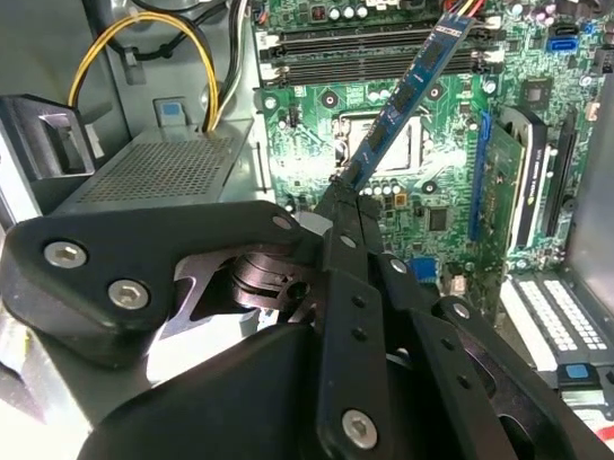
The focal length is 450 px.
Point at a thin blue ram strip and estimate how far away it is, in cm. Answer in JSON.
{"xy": [450, 31], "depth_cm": 16.5}
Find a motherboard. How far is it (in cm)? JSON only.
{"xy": [475, 185], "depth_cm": 34.7}
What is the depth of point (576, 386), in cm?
28.1
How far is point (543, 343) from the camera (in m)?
0.325
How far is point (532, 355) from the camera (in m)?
0.315
